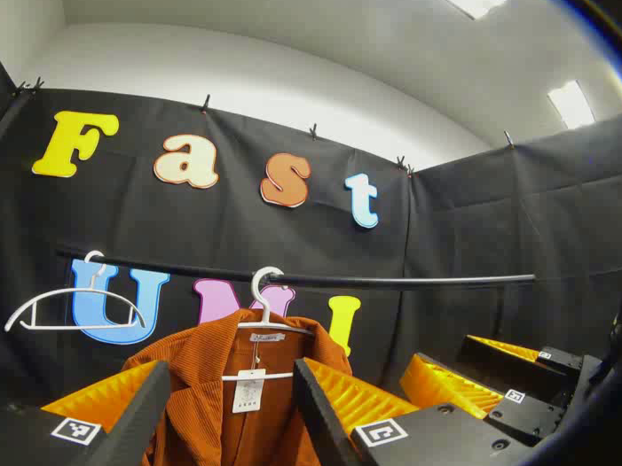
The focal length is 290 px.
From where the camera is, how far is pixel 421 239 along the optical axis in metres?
1.029

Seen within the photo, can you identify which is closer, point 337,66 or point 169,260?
point 169,260

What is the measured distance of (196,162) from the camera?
88.9 cm

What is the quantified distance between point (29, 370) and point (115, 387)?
969 millimetres

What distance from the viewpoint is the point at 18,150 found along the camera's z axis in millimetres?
548

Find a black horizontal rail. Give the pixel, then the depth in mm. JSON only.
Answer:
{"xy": [377, 281], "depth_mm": 378}

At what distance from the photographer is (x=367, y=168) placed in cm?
120.0

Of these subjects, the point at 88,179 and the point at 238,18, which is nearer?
the point at 88,179

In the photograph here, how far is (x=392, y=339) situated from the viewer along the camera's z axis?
1.136 metres

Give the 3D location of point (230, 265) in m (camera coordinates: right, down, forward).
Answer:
(-0.256, 0.120, 0.877)

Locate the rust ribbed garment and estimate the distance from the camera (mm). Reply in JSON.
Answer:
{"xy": [208, 431], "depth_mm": 274}

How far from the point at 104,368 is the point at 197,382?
2.089ft

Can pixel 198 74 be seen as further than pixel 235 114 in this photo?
Yes

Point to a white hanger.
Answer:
(263, 324)

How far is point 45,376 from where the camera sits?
492 mm

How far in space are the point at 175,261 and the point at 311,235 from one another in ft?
1.626

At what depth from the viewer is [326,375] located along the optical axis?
0.136 m

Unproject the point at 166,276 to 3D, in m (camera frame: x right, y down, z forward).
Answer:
(-0.432, 0.156, 0.768)

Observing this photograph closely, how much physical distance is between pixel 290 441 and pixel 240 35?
2555 mm

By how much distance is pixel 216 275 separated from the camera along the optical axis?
0.412m
